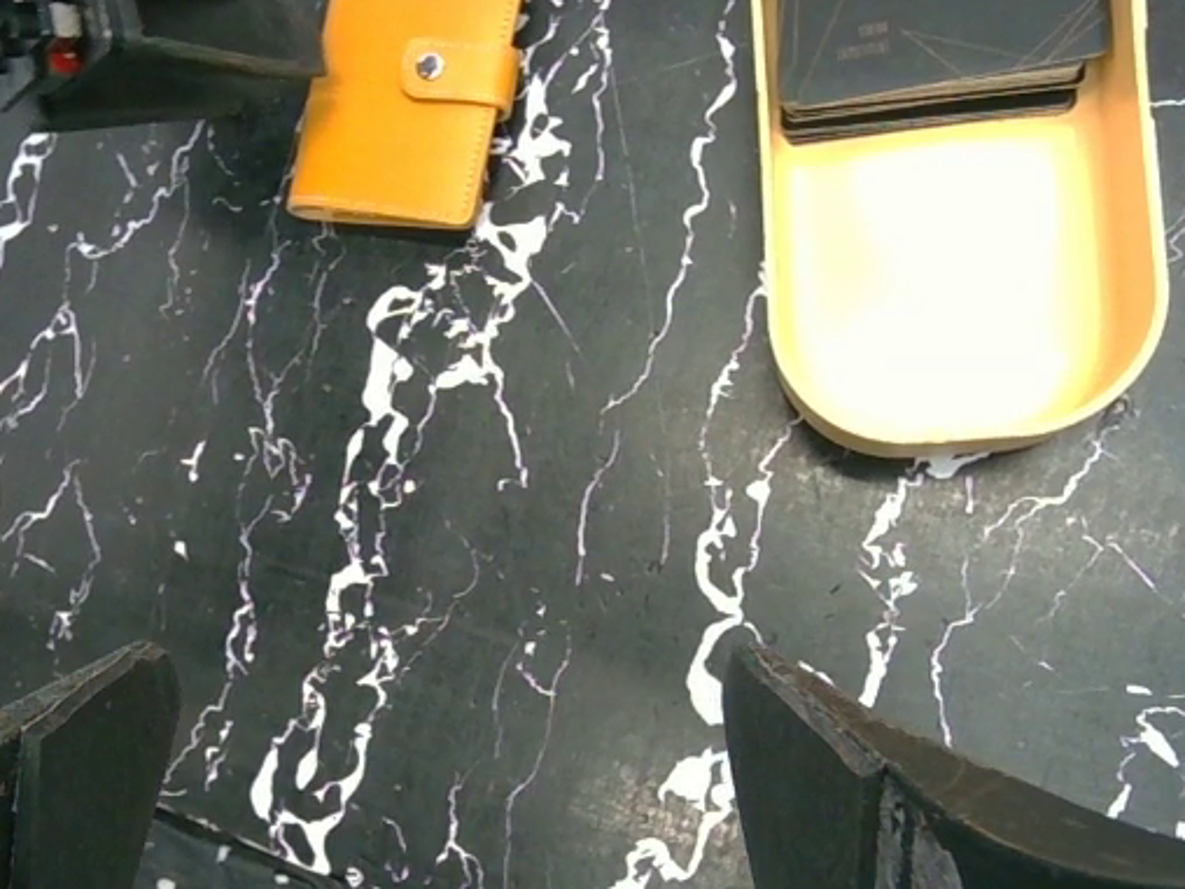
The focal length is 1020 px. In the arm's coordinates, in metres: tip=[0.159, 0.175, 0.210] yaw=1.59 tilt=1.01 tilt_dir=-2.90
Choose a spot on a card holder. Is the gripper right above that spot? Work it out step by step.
Card holder: at (423, 61)
Where the gripper would land: (666, 656)
Error right in the picture ≈ -0.075 m
Error up in the picture ≈ 0.206 m
Picture right, in the arm's axes = (cos(yaw), sin(yaw)) = (cos(1.59), sin(1.59)) = (-0.019, 1.000)
Picture up, in the arm's axes = (-sin(yaw), cos(yaw)) = (-1.000, -0.019)
Move = error right × picture right + error up × picture up = -0.075 × (-0.019, 1.000) + 0.206 × (-1.000, -0.019) = (-0.205, -0.079) m
New position = tip + move = (0.159, 0.175) + (-0.205, -0.079) = (-0.046, 0.096) m
Length of the move = √((-0.205)² + (-0.079)²) = 0.220 m
Lined up (within 0.02 m)? 0.220 ≥ 0.02, so no
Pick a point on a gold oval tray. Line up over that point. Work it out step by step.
Gold oval tray: at (964, 264)
Where the gripper would land: (666, 656)
Error right in the picture ≈ 0.096 m
Error up in the picture ≈ 0.120 m
Picture right, in the arm's axes = (cos(yaw), sin(yaw)) = (cos(1.59), sin(1.59)) = (-0.019, 1.000)
Picture up, in the arm's axes = (-sin(yaw), cos(yaw)) = (-1.000, -0.019)
Move = error right × picture right + error up × picture up = 0.096 × (-0.019, 1.000) + 0.120 × (-1.000, -0.019) = (-0.122, 0.094) m
New position = tip + move = (0.159, 0.175) + (-0.122, 0.094) = (0.037, 0.269) m
Length of the move = √((-0.122)² + 0.094²) = 0.154 m
Lined up before moving (within 0.02 m)? 0.154 ≥ 0.02, so no
